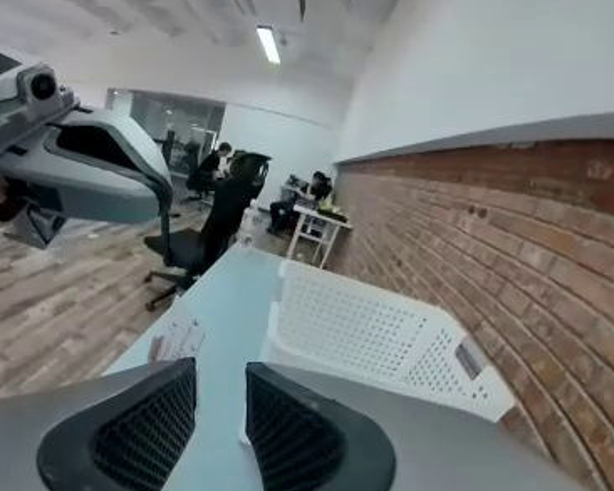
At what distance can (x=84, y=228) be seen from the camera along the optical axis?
6.345 feet

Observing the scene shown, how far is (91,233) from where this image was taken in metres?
1.91

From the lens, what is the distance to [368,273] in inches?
69.21

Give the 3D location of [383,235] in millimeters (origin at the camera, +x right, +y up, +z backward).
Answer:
(495, 63, -1713)

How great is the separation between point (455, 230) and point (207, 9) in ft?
14.27

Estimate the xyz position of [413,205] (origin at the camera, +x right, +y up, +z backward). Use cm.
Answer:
(57.9, 21.0, -140.9)

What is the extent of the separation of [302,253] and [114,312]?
8.511 feet

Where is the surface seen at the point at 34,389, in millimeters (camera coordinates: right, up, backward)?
(-1116, -676, -596)

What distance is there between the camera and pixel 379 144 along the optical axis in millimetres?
1877

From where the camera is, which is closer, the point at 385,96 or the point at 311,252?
the point at 385,96

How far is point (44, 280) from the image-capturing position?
1.12 meters

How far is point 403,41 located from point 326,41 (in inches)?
79.69

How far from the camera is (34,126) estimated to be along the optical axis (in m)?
0.09

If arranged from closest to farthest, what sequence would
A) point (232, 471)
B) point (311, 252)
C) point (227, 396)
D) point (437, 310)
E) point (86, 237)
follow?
point (232, 471), point (227, 396), point (437, 310), point (86, 237), point (311, 252)

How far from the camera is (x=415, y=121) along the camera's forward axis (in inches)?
50.73

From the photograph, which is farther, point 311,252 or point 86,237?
point 311,252

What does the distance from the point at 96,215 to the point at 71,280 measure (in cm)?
193.6

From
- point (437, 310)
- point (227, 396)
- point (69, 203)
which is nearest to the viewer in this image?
point (69, 203)

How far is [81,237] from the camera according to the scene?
1.79m

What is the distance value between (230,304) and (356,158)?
8.133 feet

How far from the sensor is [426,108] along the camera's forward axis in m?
1.17

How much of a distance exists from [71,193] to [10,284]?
1.97 meters

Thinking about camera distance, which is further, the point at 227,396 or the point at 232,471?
the point at 227,396
